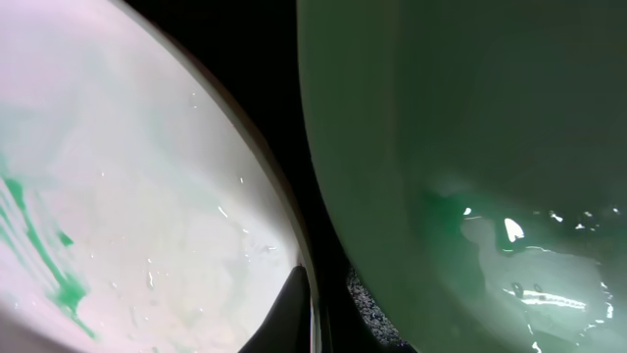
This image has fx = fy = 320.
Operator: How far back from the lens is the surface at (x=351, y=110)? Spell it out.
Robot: seven centimetres
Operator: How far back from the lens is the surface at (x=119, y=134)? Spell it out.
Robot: nine centimetres
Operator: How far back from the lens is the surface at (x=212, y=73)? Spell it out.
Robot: eight centimetres
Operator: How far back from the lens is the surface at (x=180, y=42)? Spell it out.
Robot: eight centimetres
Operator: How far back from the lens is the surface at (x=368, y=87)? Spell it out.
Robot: seven centimetres
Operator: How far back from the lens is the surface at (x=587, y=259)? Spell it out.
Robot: seven centimetres
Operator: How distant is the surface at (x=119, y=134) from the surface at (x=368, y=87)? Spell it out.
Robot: seven centimetres
